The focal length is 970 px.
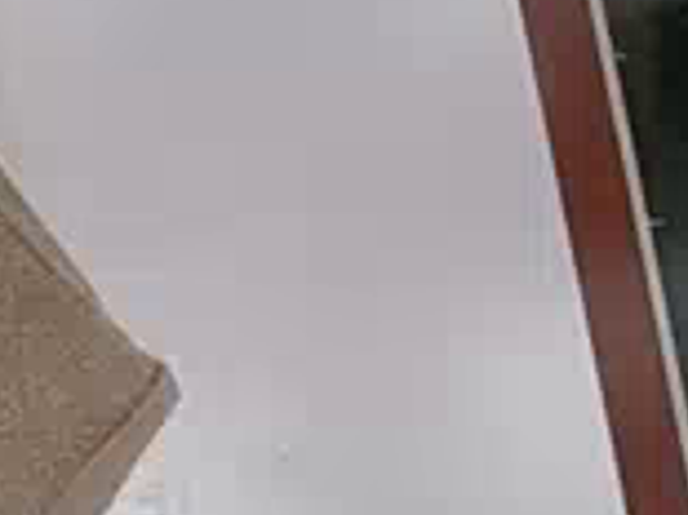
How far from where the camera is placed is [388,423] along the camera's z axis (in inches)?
15.06

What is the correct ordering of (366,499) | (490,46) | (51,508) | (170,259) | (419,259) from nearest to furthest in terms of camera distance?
(51,508)
(170,259)
(366,499)
(419,259)
(490,46)

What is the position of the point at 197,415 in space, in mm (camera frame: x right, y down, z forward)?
(-47, 49, 303)

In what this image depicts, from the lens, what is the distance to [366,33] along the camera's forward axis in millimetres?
416

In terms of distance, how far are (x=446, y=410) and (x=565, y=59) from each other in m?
2.515

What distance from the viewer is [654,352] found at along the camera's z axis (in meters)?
2.915

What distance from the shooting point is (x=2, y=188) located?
0.835 ft

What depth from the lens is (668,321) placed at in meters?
3.043

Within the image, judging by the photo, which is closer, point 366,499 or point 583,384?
point 366,499

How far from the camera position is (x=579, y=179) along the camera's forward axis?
269.8 centimetres

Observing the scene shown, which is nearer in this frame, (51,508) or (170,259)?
(51,508)

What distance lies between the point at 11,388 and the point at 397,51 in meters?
0.251

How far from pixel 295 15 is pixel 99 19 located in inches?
4.04

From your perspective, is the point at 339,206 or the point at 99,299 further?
the point at 339,206

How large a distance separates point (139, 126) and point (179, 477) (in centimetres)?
11.0

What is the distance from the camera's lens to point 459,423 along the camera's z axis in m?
0.421

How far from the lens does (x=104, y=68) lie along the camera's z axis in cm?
29.5

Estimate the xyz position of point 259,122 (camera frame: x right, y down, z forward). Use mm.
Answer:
(-32, -50, 350)

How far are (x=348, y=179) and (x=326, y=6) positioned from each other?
2.89 inches

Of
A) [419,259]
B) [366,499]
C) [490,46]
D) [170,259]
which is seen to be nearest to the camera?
[170,259]

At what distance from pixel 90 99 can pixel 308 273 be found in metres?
0.109

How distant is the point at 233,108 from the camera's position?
1.113 ft

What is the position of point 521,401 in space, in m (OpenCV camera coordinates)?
(0.079, 0.065, 0.469)
